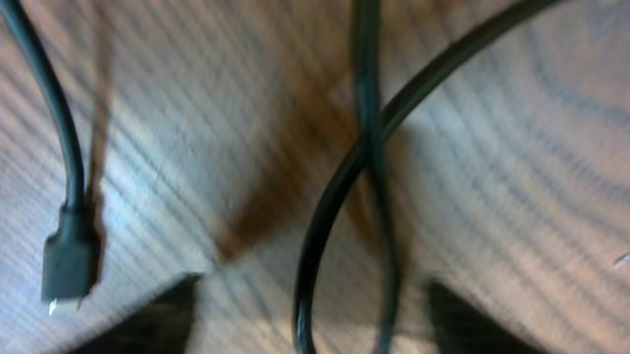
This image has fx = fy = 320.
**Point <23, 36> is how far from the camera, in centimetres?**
about 8.1 centimetres

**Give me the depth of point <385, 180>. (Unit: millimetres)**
about 95 millimetres

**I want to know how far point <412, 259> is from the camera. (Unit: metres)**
about 0.105 metres

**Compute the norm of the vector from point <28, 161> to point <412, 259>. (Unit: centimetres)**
about 12.3 centimetres

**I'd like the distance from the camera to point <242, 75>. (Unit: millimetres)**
about 85 millimetres

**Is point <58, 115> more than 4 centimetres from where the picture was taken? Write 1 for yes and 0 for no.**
1

